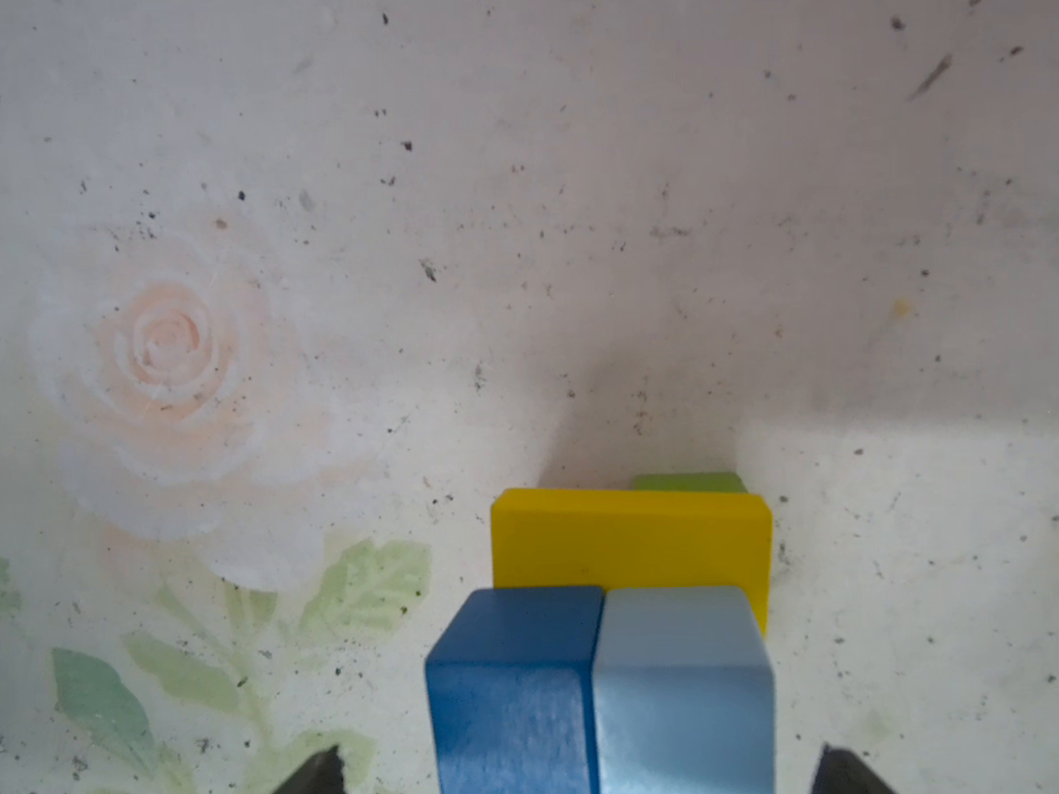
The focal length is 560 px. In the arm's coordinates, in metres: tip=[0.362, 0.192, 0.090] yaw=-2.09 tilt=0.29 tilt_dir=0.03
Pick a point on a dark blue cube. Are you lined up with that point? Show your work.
Dark blue cube: pixel (509, 660)
Spot straight below the gripper: (577, 770)
Error right in the picture ~ -0.012 m
Error up in the picture ~ 0.017 m
Picture right, in the arm's axes = (cos(yaw), sin(yaw)) = (cos(-2.09), sin(-2.09)) = (-0.496, -0.868)
Picture up, in the arm's axes = (-sin(yaw), cos(yaw)) = (0.868, -0.496)
Move = error right * picture right + error up * picture up = -0.012 * (-0.496, -0.868) + 0.017 * (0.868, -0.496) = (0.021, 0.002) m
Target = tip + move = (0.362, 0.192) + (0.021, 0.002) = (0.383, 0.194) m
Length of the move = sqrt(0.021**2 + 0.002**2) = 0.021 m
Lined up (within 0.02 m)? 0.021 >= 0.02, so no
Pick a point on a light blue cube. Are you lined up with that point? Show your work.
Light blue cube: pixel (681, 657)
Spot straight below the gripper: (577, 770)
Error right in the picture ~ 0.016 m
Error up in the picture ~ 0.020 m
Picture right, in the arm's axes = (cos(yaw), sin(yaw)) = (cos(-2.09), sin(-2.09)) = (-0.496, -0.868)
Picture up, in the arm's axes = (-sin(yaw), cos(yaw)) = (0.868, -0.496)
Move = error right * picture right + error up * picture up = 0.016 * (-0.496, -0.868) + 0.020 * (0.868, -0.496) = (0.009, -0.024) m
Target = tip + move = (0.362, 0.192) + (0.009, -0.024) = (0.371, 0.168) m
Length of the move = sqrt(0.009**2 + (-0.024)**2) = 0.026 m
Lined up (within 0.02 m)? 0.026 >= 0.02, so no
